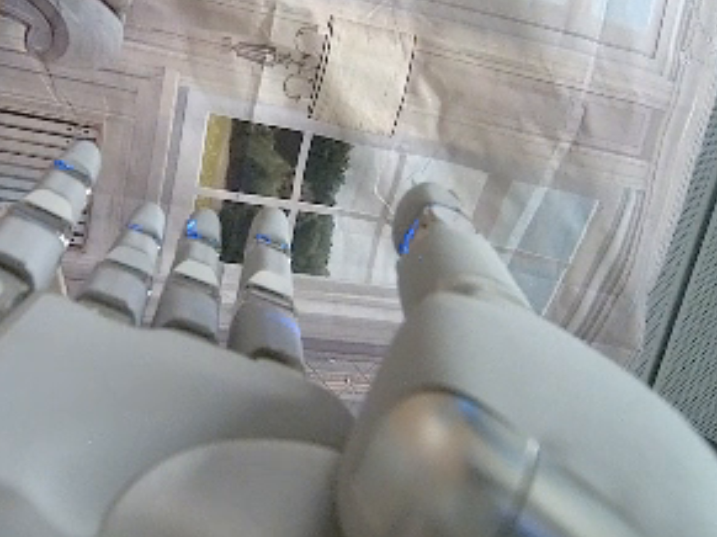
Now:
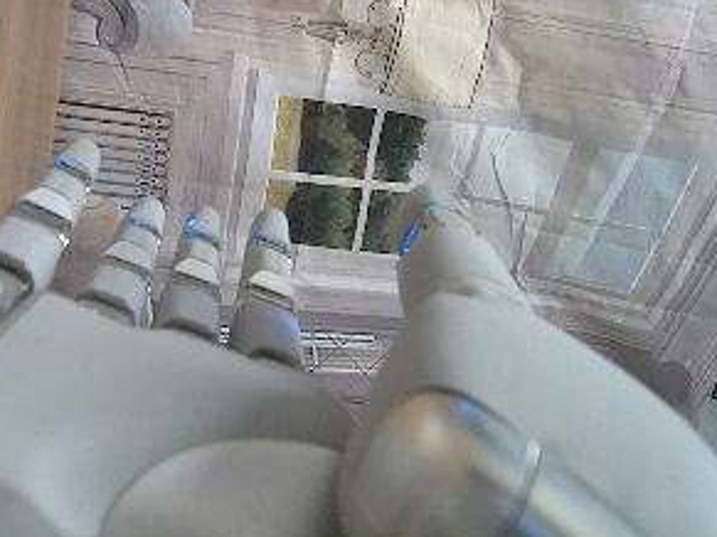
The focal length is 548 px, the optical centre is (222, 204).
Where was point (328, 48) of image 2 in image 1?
[257, 69]
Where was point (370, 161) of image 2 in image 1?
[297, 182]
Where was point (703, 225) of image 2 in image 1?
[605, 257]
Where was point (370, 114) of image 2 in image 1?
[296, 136]
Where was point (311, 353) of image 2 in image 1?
hidden
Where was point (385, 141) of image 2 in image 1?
[312, 164]
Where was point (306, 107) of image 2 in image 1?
[235, 126]
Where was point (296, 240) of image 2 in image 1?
[223, 257]
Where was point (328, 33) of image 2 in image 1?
[257, 55]
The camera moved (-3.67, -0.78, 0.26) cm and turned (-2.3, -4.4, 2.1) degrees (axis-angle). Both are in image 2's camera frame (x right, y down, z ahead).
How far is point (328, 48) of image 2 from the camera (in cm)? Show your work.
In image 1: (257, 69)
Lens distortion: small, but non-square pixels can throw off triangulation
Depth ~ 62.4 cm
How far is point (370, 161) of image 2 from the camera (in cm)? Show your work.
In image 1: (297, 182)
Lens distortion: small
Corrected for the turn = (297, 182) rotated by (2.3, 4.4, -2.1) degrees = (339, 156)
Shift in x = 339 - 370 = -31 px
Pixels from centre = 339 - 222 = 117 px
Depth = (focal length * move right - pixels from centre * move ahead) / shift = (548 * (-3.67) - 117 * 0.26) / (-31) = (-2011.16 - 30.42) / (-31) = -2041.58 / (-31) = 65.9 cm
